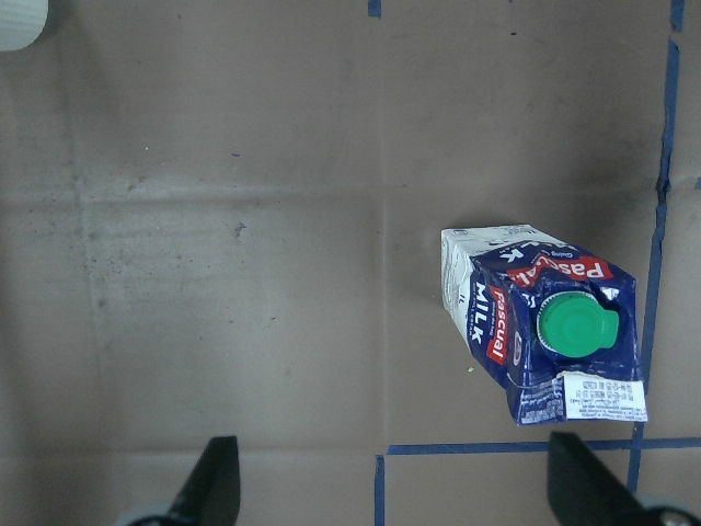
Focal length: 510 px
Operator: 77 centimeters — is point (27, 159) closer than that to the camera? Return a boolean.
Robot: True
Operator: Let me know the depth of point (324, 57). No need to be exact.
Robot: ~40 centimeters.
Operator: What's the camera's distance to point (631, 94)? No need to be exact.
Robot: ~41 centimeters.
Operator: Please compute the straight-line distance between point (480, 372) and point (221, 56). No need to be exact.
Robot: ~35 centimeters.
